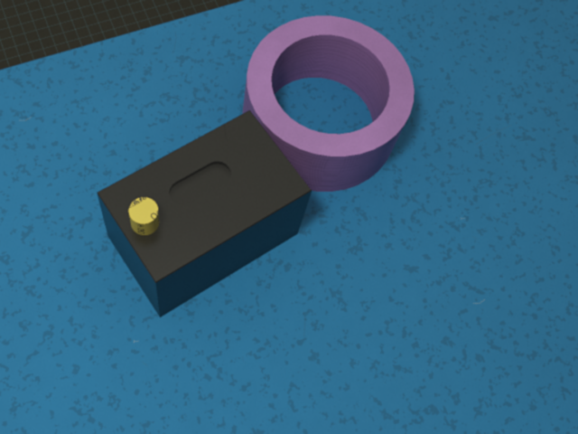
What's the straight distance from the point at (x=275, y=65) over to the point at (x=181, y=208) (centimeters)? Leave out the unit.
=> 12.8
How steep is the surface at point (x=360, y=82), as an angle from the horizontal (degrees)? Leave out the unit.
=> 90
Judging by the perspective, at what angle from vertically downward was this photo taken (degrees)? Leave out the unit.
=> 26
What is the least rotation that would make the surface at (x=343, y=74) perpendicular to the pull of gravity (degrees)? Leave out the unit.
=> 90
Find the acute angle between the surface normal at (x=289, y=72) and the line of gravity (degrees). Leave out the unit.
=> 90
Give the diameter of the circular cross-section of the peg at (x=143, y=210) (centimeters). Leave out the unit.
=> 1.6
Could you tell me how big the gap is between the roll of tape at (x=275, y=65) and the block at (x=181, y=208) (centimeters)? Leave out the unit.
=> 0.8
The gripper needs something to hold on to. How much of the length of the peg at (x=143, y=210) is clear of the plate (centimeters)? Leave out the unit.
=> 1.5
